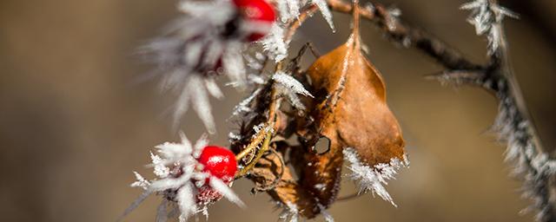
Which of the curled dry leaf at column 344, row 129 and the red berry at column 219, row 162 is at the greater distance from the camera?
A: the curled dry leaf
B: the red berry
A
Estimate the camera's range to the spot at column 245, row 134.
A: 201 millimeters
B: 81 millimeters
C: 317 millimeters
D: 128 millimeters
A
Between the spot at column 507, row 138 and the spot at column 155, row 55, which is further from where the shot was taken?
A: the spot at column 155, row 55
B: the spot at column 507, row 138
B
What's the range from the camera to the spot at column 352, row 115?
A: 208 millimeters
B: 340 millimeters
A
I need the actual distance from the curled dry leaf at column 344, row 129 to the red berry at column 219, row 162, not the on-screen one.
A: 41 millimeters
B: 60 millimeters
A
What distance separates the spot at column 245, row 134 from the spot at column 352, row 115?
A: 27 millimeters
B: 6 millimeters
C: 55 millimeters
D: 13 millimeters
A
